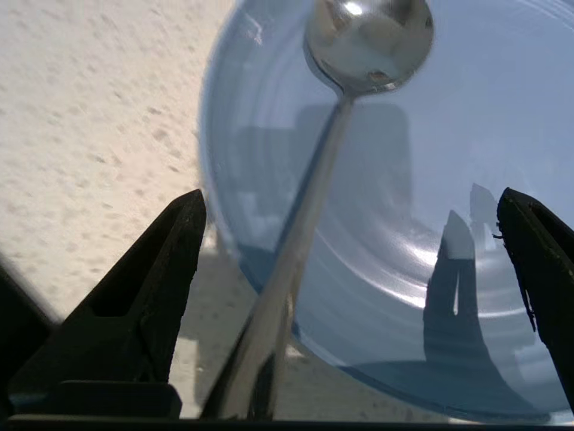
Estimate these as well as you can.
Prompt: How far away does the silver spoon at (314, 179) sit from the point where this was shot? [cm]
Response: approx. 14.5 centimetres

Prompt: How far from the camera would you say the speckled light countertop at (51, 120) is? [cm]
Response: approx. 16.6 centimetres

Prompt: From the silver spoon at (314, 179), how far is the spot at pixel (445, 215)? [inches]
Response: approx. 2.0 inches

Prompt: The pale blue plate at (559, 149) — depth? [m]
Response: approx. 0.145 metres

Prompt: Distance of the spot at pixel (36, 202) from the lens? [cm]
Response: approx. 15.7 centimetres

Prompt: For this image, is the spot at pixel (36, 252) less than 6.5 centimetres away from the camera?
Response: nope

